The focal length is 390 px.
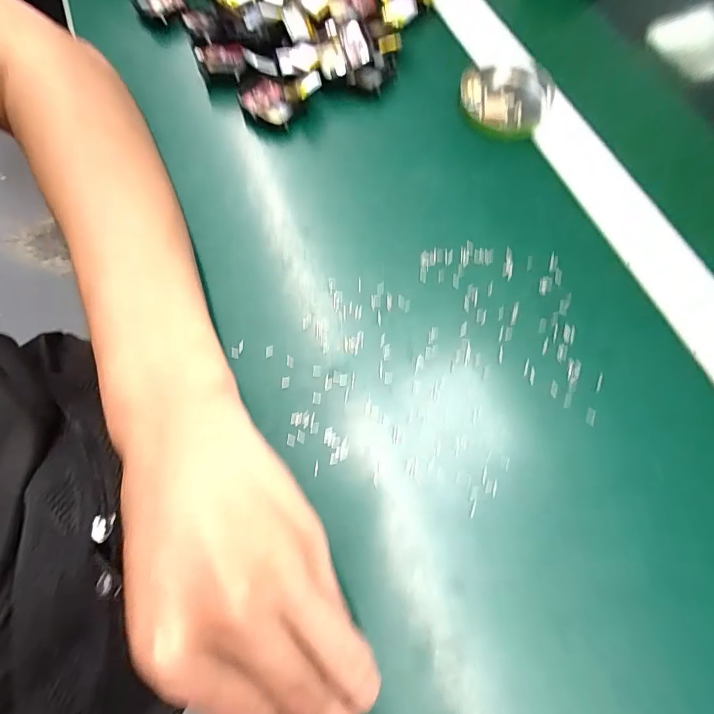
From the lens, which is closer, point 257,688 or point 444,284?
point 257,688

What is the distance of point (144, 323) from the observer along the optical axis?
0.179 meters

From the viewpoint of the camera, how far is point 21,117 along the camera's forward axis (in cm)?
19.5

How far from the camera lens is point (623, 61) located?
1.260 meters

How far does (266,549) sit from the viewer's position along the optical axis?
142mm

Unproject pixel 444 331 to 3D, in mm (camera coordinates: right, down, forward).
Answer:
(52, -15, 231)

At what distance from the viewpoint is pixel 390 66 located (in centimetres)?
30.3

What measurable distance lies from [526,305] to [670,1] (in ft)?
5.238

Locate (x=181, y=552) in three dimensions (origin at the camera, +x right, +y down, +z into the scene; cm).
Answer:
(-6.1, 6.8, 13.6)

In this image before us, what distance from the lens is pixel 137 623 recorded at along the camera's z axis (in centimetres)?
12.3

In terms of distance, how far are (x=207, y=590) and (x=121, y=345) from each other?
0.357 feet

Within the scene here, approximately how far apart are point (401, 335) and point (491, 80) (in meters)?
0.223

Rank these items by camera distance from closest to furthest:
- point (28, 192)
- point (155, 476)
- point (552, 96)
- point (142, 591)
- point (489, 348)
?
point (142, 591) → point (155, 476) → point (489, 348) → point (552, 96) → point (28, 192)

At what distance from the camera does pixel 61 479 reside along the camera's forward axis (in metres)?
0.248

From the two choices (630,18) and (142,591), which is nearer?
(142,591)

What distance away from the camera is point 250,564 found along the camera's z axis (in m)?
0.136

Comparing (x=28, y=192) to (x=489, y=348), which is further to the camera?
(x=28, y=192)

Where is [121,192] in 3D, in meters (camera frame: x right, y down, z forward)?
(-0.117, -0.082, 0.195)

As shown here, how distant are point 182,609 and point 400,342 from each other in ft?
0.523

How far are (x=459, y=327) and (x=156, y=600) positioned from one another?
190mm

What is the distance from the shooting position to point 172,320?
7.19 inches

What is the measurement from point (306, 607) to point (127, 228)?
18.5cm

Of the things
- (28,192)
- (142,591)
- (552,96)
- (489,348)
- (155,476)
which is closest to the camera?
(142,591)
